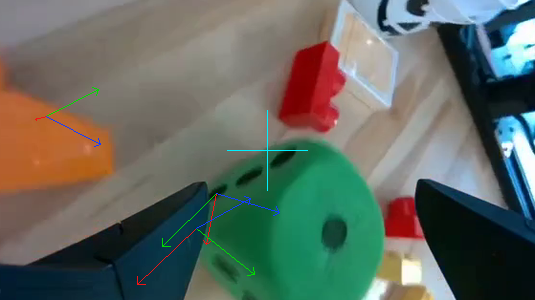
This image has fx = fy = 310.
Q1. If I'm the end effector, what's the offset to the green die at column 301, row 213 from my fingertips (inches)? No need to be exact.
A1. left 0 inches, then down 1 inch, then forward 1 inch

